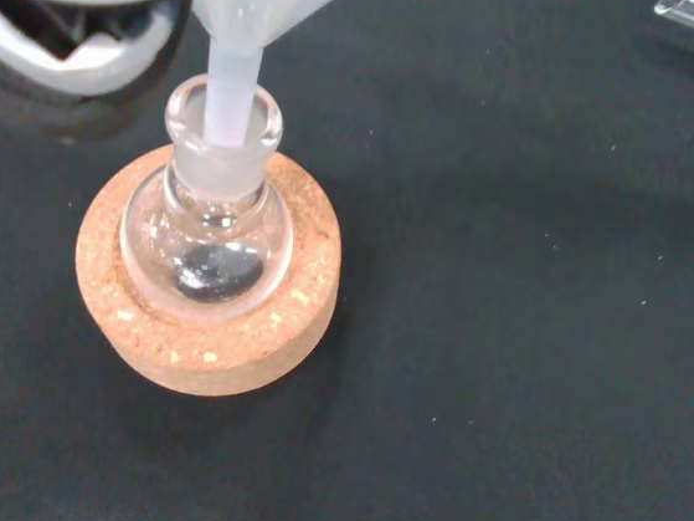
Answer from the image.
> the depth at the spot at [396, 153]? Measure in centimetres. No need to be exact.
28
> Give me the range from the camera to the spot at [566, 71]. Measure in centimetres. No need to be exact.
30
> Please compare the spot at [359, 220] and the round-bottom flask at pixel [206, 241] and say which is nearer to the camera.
round-bottom flask at pixel [206, 241]
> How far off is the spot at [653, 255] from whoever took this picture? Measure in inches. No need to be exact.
11
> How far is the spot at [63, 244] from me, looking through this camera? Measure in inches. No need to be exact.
10
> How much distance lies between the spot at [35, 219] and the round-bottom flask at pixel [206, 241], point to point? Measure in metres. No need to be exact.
0.08
